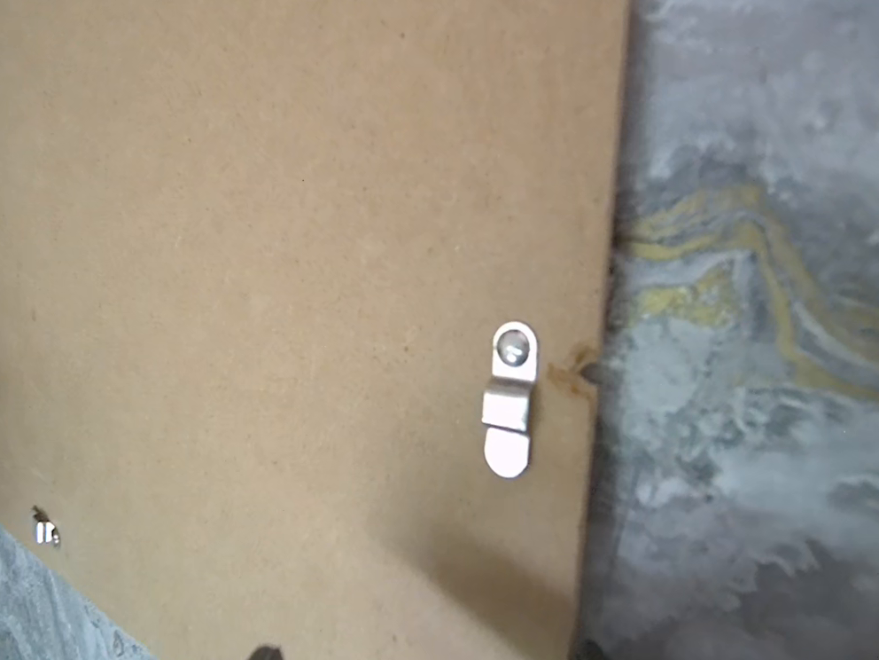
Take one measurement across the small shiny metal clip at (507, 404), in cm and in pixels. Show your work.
Real span ≈ 2.5 cm
Edge pixels: (501, 476), (516, 321)
Span in pixels = sqrt((516 - 501)^2 + (476 - 321)^2) = 156 px
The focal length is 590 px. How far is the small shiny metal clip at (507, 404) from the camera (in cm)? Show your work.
Distance = focal length * real span / span in pixels = 590 * 2.5 / 156 = 9.5 cm
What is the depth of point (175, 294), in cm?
14.8
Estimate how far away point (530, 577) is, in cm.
10.2
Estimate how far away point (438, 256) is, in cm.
10.3
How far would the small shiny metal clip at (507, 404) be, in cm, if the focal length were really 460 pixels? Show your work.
Distance = focal length * real span / span in pixels = 460 * 2.5 / 156 = 7.4 cm
